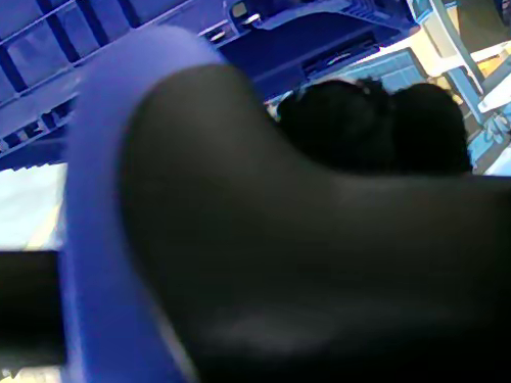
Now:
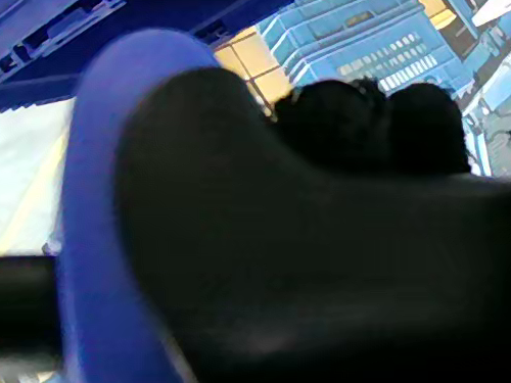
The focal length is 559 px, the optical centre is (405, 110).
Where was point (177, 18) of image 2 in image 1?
hidden
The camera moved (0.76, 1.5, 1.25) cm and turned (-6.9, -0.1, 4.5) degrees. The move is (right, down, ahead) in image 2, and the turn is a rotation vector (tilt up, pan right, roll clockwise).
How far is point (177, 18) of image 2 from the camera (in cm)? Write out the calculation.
In image 1: hidden, so can't triangulate
Depth ≈ 46.6 cm
